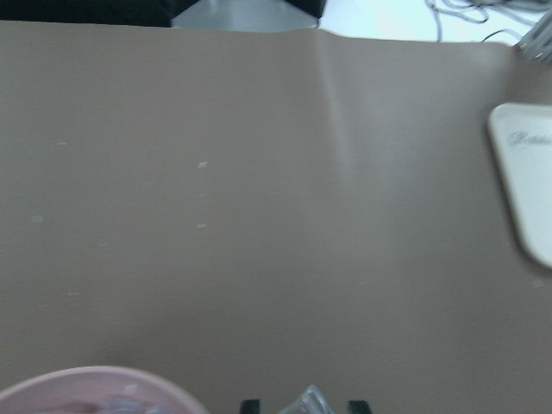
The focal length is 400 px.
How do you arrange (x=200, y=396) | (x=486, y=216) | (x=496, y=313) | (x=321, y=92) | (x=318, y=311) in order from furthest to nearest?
1. (x=321, y=92)
2. (x=486, y=216)
3. (x=496, y=313)
4. (x=318, y=311)
5. (x=200, y=396)

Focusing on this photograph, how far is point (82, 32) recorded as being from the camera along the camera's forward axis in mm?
485

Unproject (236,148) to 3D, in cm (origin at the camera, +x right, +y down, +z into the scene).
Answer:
(-4.4, -6.8, 45.0)

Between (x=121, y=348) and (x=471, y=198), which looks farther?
(x=471, y=198)

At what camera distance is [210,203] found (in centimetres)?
41.6

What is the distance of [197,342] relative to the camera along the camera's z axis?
1.172ft

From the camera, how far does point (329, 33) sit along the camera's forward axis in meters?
0.55

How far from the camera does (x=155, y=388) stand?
0.26m

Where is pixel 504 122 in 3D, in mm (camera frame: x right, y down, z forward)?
(300, -115, 528)

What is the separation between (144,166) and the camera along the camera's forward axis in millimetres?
422

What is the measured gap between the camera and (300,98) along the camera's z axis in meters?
0.49

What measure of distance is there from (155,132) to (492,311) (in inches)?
15.99

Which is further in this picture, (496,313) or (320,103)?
(320,103)

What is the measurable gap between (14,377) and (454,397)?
384mm

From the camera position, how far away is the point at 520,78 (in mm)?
572

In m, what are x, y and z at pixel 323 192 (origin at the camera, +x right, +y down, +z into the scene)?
(0.051, -0.018, 0.443)

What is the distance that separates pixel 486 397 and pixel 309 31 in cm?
47.8

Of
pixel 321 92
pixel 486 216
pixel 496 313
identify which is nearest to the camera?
pixel 496 313

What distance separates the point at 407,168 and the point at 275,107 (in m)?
0.17

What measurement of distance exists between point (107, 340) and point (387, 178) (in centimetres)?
33.4

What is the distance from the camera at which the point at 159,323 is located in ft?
1.18

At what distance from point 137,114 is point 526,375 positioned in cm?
48.7

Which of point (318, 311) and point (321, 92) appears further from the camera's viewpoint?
point (321, 92)
